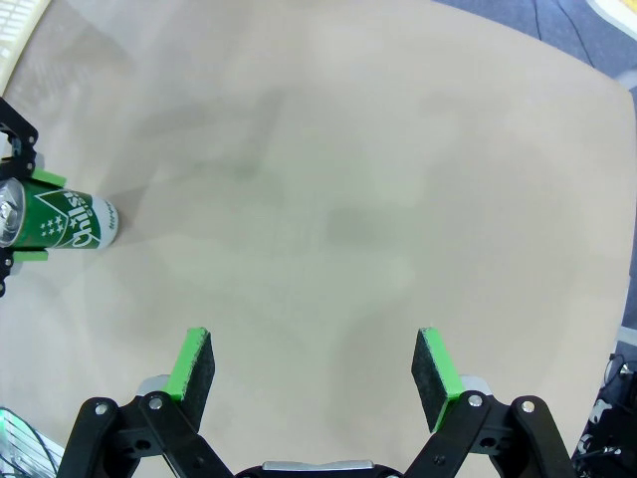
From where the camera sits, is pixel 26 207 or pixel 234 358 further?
pixel 234 358

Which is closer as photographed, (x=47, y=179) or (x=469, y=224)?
(x=47, y=179)

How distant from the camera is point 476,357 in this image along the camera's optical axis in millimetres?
300

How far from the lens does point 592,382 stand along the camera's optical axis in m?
0.295

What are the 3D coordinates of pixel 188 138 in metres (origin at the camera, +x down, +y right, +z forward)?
(-0.102, -0.123, 0.314)

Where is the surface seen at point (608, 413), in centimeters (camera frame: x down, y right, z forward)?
(67.8, 117.3, 100.4)

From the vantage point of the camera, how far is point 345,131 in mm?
309

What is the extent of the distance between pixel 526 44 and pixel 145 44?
16.40 inches

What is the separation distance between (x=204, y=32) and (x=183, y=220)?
7.86 inches

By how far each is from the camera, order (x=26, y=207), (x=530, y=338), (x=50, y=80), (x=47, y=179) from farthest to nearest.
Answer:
(x=50, y=80) > (x=530, y=338) > (x=47, y=179) > (x=26, y=207)

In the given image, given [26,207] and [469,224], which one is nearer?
[26,207]

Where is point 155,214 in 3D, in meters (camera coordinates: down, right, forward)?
(-0.030, -0.154, 0.314)

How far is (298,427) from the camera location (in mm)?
304

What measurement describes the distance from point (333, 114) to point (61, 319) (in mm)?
355

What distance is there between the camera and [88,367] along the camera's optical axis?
31.4cm

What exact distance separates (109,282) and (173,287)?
74mm

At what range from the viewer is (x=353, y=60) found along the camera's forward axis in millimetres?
310

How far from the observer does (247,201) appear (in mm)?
310

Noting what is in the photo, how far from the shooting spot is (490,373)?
0.299 m

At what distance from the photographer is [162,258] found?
31.2 cm

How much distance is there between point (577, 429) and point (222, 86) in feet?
1.729

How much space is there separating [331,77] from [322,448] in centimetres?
34.8

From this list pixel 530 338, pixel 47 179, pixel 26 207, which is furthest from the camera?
pixel 530 338
